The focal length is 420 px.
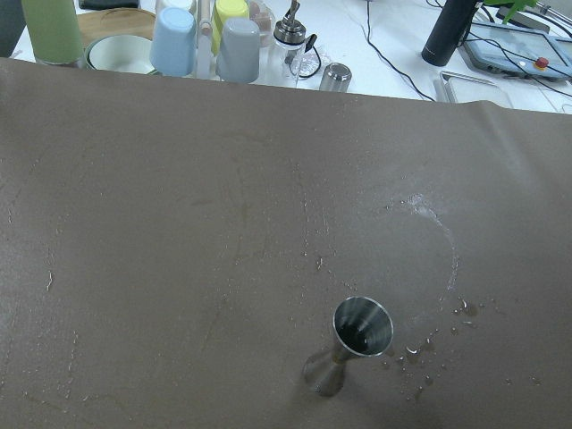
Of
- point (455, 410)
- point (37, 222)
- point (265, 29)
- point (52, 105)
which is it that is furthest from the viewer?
point (265, 29)

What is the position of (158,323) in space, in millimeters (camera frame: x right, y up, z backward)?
(-123, -103, -402)

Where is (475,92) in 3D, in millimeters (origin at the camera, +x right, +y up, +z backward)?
(420, 276, -921)

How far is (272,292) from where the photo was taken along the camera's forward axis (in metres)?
0.45

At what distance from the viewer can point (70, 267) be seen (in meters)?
0.42

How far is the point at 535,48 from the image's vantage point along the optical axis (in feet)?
3.73

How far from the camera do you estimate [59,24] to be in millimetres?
595

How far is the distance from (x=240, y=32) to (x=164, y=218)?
0.34 m

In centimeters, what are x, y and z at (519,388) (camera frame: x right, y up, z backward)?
(24.5, -18.0, -43.6)

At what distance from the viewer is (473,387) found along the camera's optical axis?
42.7 centimetres

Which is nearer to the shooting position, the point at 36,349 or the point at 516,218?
the point at 36,349

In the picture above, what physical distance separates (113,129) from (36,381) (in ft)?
1.05

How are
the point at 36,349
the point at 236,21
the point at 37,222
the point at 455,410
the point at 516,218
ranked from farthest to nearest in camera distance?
1. the point at 236,21
2. the point at 516,218
3. the point at 37,222
4. the point at 455,410
5. the point at 36,349

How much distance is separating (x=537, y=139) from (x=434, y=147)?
22.1 centimetres

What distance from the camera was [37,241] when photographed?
0.43 m

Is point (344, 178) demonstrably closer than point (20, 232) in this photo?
No

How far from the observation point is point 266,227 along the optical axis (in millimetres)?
497

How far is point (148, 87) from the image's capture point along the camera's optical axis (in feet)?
2.00

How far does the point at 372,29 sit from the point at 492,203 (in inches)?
26.67

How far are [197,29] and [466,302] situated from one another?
53.2cm

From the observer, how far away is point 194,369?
38.3 centimetres

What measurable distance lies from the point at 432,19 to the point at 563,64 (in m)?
0.37

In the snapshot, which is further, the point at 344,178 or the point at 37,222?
the point at 344,178
